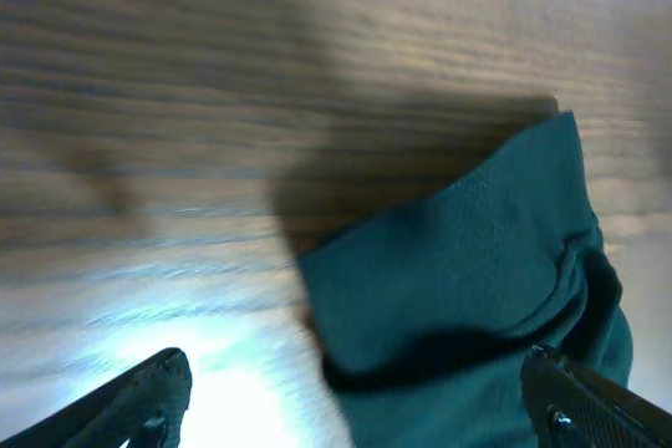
[INFO] sideways move to the dark cloth @ (467, 278) (millimetres): right: 50
[INFO] remaining end effector advance to the dark cloth @ (467, 278) (millimetres): 82
